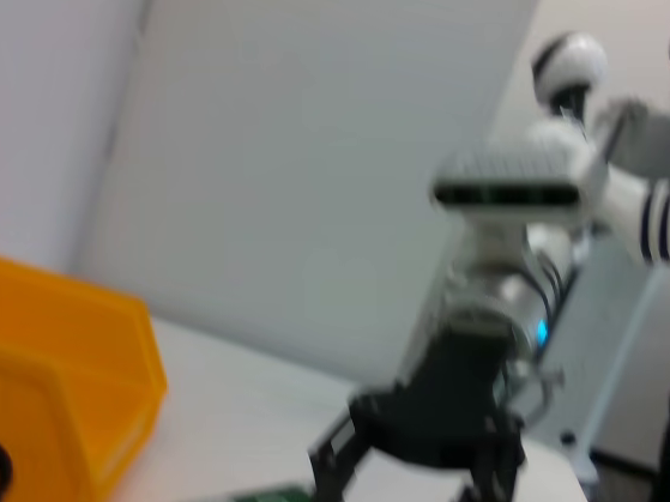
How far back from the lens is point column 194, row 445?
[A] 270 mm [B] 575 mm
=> B
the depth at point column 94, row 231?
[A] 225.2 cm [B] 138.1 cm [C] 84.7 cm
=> C
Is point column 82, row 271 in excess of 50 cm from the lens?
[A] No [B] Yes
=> B
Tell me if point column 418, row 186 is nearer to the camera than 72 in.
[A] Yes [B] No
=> A
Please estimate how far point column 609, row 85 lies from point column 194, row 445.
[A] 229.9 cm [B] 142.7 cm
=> A
